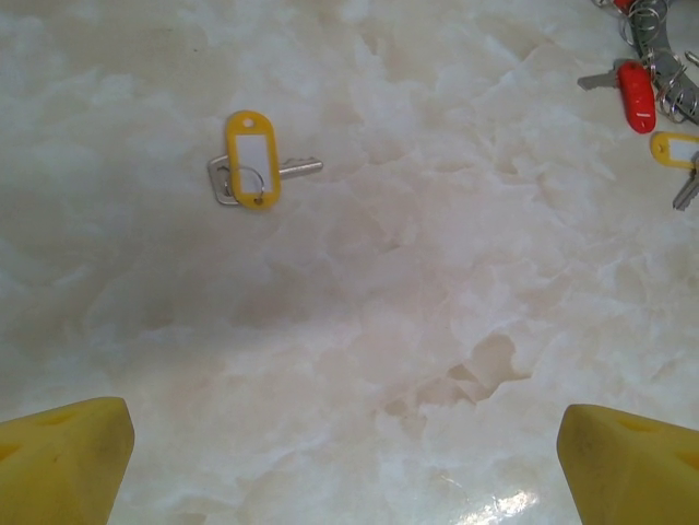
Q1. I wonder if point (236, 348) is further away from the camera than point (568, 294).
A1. No.

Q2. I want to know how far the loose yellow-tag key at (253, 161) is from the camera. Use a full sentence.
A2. In this image, the depth of the loose yellow-tag key at (253, 161) is roughly 0.20m.

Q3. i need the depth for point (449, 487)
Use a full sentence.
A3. Along the camera's viewing axis, point (449, 487) is 0.20m out.

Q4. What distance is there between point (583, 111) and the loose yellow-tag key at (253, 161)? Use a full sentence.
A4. Point (583, 111) and the loose yellow-tag key at (253, 161) are 0.21m apart.

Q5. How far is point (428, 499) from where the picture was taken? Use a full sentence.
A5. The z-distance from the camera to point (428, 499) is 0.19m.

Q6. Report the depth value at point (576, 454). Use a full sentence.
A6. Seen from the camera, point (576, 454) lies at a depth of 0.09m.

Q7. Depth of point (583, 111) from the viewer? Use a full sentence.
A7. From the lens, point (583, 111) is about 0.26m away.

